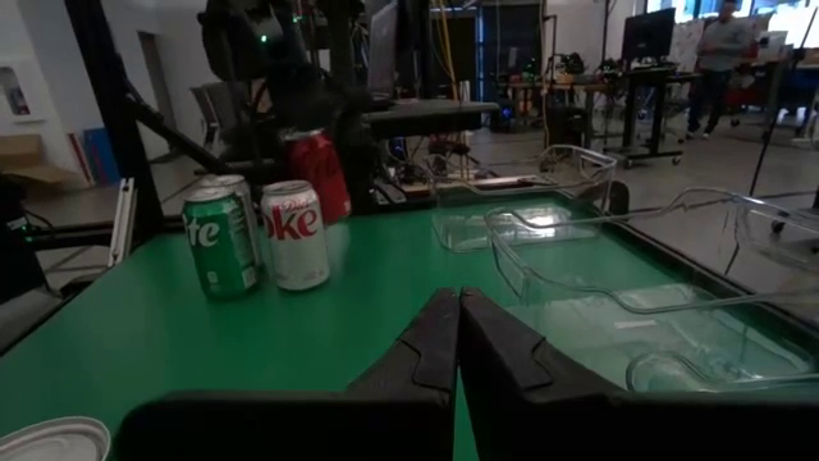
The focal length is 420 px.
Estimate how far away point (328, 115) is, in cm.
50.5
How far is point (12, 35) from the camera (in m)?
3.928
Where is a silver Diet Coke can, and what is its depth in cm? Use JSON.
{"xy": [293, 236], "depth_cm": 45.8}
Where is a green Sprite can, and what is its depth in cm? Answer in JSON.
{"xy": [220, 240], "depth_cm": 45.5}
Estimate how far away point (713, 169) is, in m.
3.819
